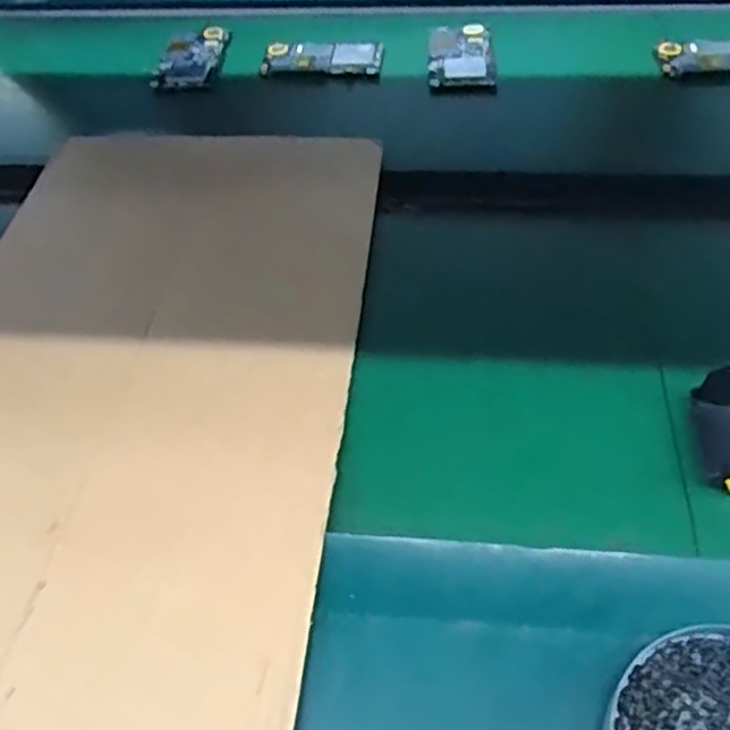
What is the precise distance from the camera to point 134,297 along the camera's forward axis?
584 mm

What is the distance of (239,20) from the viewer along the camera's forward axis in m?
0.795

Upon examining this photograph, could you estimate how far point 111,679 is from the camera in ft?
1.141

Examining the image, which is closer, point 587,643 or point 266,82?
point 587,643

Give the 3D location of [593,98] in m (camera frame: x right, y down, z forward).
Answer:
(0.225, -0.263, 0.705)

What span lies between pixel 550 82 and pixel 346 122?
0.204 metres

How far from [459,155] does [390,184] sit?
0.170m

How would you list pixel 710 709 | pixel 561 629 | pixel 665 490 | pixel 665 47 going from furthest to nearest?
pixel 665 47
pixel 665 490
pixel 561 629
pixel 710 709

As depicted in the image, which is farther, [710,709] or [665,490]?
[665,490]

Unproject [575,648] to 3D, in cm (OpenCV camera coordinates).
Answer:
(10.3, 13.9, 35.0)

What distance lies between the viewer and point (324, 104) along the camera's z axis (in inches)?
28.62

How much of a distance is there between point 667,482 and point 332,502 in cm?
19.6

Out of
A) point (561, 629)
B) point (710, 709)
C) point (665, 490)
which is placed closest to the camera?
point (710, 709)

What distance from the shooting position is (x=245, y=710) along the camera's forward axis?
330mm

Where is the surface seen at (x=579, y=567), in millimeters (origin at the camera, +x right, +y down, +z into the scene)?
(111, 104, 369)

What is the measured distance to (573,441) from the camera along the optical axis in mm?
443

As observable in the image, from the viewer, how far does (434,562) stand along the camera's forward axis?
1.235ft

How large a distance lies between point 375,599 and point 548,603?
8.8 cm

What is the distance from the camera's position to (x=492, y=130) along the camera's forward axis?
718mm

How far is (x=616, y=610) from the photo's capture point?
357 mm

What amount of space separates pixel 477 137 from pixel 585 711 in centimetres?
55.0

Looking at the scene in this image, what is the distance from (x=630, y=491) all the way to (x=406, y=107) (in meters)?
0.460

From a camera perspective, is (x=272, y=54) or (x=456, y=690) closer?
(x=456, y=690)
